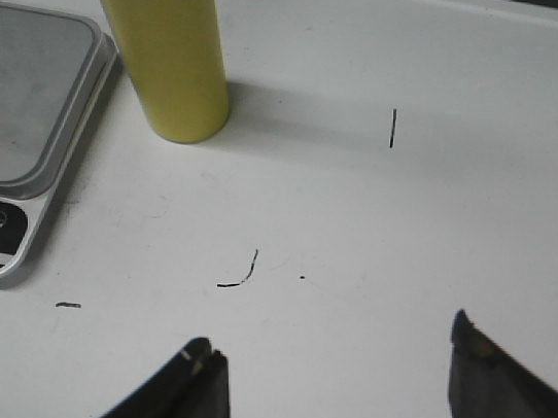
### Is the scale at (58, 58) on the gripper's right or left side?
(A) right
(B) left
(B) left

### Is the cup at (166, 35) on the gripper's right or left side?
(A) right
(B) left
(B) left

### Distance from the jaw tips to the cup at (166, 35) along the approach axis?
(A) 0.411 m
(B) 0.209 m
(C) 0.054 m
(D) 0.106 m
(B) 0.209 m

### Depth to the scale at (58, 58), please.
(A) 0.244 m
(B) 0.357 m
(B) 0.357 m

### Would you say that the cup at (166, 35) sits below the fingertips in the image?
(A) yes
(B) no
(B) no

